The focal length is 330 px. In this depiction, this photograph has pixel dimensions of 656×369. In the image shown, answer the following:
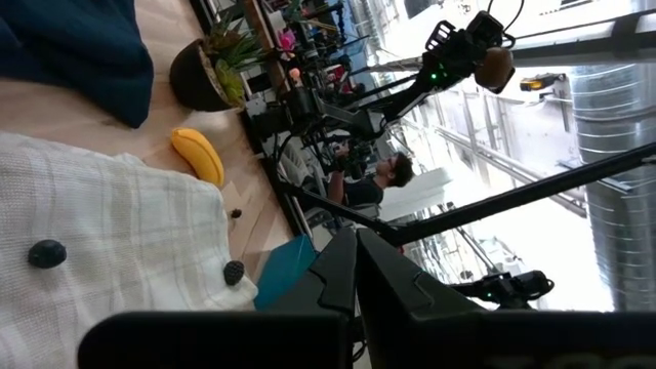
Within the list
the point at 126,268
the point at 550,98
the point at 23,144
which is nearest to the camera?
the point at 23,144

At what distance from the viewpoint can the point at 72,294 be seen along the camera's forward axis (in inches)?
7.32

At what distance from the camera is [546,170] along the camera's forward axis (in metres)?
3.42

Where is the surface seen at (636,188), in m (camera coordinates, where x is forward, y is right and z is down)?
(2.140, 1.990, 0.000)

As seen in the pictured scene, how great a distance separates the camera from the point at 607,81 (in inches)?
79.54

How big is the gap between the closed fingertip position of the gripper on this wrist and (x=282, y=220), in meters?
0.68

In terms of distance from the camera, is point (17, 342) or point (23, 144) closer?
point (17, 342)

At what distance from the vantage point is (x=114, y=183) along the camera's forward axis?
0.23 meters

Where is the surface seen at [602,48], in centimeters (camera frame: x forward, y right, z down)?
(194.5, 160.8, -82.4)

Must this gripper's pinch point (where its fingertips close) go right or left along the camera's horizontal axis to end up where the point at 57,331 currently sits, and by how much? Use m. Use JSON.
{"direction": "left", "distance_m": 0.151}

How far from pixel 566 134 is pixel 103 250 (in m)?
3.81

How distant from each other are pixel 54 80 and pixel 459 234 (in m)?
4.47

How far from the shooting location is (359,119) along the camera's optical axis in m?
0.73

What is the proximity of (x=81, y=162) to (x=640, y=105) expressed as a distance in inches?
106.10

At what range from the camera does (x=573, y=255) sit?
3184mm

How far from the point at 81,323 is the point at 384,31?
4.53 metres

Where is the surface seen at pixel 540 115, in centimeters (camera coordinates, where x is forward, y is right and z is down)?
(336.9, 215.2, -74.3)

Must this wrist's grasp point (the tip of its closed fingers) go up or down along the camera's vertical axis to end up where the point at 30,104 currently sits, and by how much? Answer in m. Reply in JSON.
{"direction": "up", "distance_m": 0.079}

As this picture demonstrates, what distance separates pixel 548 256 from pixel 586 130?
5.789 feet

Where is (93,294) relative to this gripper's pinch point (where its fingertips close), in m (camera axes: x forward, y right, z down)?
(0.094, -0.157, 0.047)

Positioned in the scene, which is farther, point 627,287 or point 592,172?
point 627,287

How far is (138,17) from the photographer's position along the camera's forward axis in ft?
1.45

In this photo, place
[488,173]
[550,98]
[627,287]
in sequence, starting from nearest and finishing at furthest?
[627,287] → [550,98] → [488,173]

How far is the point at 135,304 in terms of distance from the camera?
0.24 metres

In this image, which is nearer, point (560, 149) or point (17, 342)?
point (17, 342)

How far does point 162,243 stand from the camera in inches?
11.09

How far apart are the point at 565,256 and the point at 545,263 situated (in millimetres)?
307
